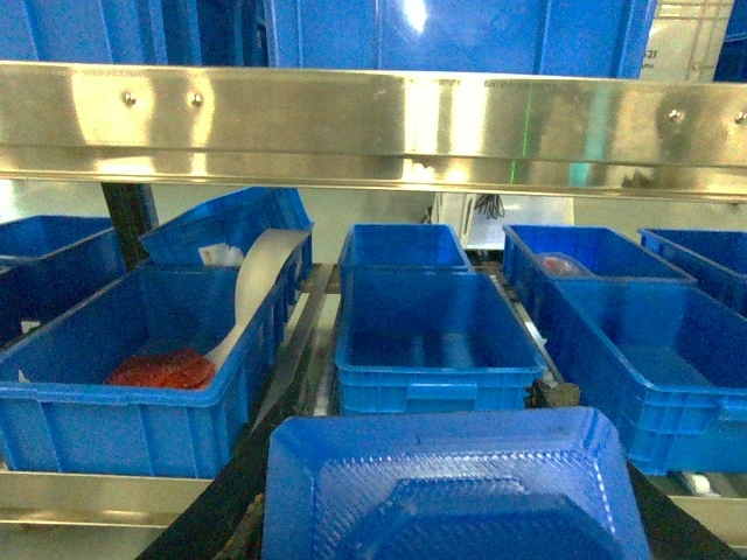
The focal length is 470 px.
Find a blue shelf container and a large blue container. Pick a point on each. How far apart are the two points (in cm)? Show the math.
Blue shelf container: at (413, 487), depth ≈ 6.3 cm
Large blue container: at (574, 37), depth ≈ 39.0 cm
Difference in the image plane ≈ 28.4 cm
Depth difference = 39.0 - 6.3 = 32.7 cm
Distance = sqrt(difference in the image plane^2 + depth difference^2) = sqrt(28.4^2 + 32.7^2) = 43.3 cm
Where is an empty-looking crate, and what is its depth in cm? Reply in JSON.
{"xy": [691, 256], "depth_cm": 124.8}
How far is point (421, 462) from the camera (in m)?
0.064
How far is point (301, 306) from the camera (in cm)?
127.3
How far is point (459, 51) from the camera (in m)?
0.396
